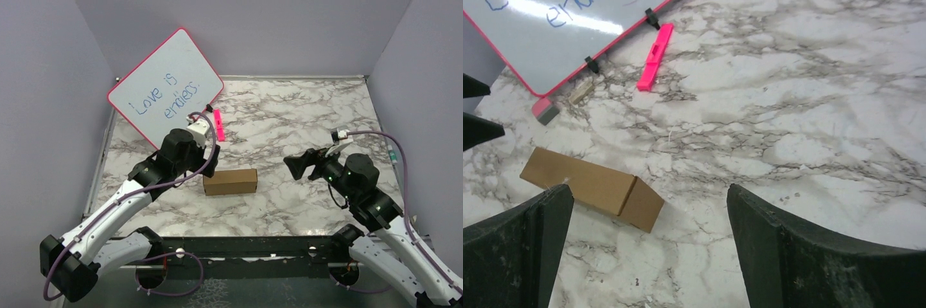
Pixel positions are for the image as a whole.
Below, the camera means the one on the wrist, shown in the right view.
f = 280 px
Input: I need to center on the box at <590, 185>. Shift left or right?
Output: Left!
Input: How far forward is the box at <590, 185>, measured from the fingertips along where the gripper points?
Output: The box at <590, 185> is 11.0 centimetres ahead.
